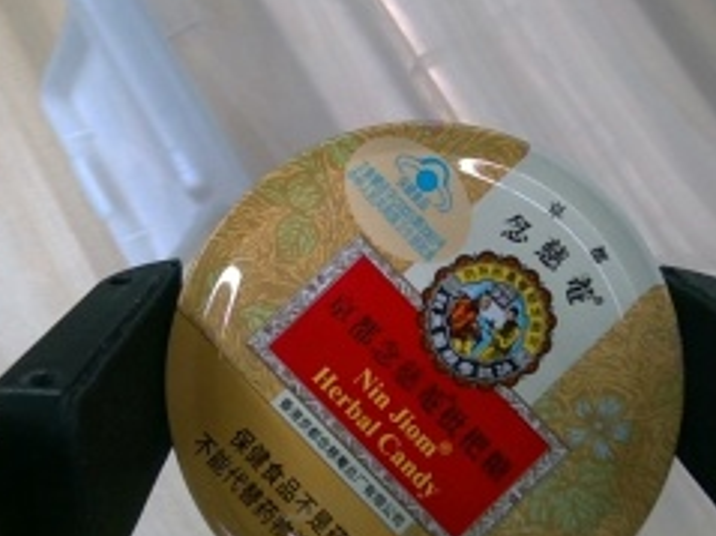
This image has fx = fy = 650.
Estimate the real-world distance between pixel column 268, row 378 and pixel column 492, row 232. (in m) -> 0.031 m.
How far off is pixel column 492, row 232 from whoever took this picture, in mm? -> 76 mm.
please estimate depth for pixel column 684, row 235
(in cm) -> 24.5 cm.
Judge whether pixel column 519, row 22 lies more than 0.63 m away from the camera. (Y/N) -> N.
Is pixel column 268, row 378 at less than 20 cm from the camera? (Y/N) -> Y.
